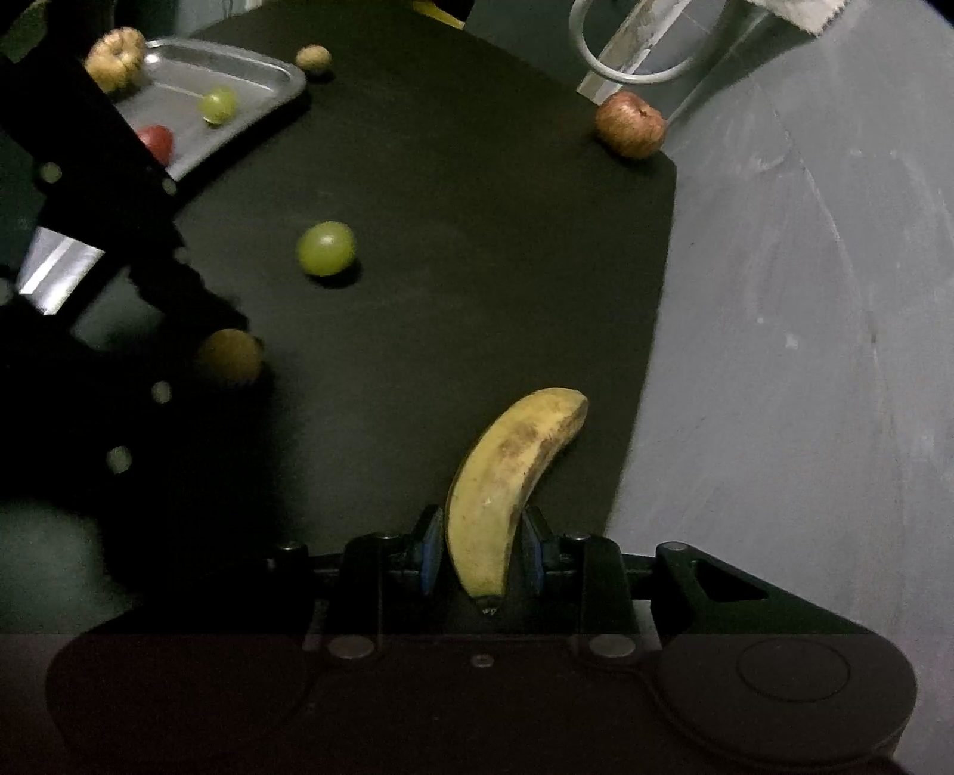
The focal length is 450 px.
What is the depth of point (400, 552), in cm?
10.3
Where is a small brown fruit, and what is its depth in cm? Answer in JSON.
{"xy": [631, 127], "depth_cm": 31.2}
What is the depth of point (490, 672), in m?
0.050
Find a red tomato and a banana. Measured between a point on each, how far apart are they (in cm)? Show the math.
Red tomato: at (157, 138), depth ≈ 15.8 cm
Banana: at (492, 488), depth ≈ 14.3 cm
Offset across the image ≈ 24.9 cm
Depth offset = 15.8 - 14.3 = 1.5 cm
Total distance = √(offset across the image² + depth offset²) = √(24.9² + 1.5²) = 24.9 cm
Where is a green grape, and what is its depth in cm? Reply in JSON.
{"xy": [326, 248], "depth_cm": 18.2}
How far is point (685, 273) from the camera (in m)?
0.281
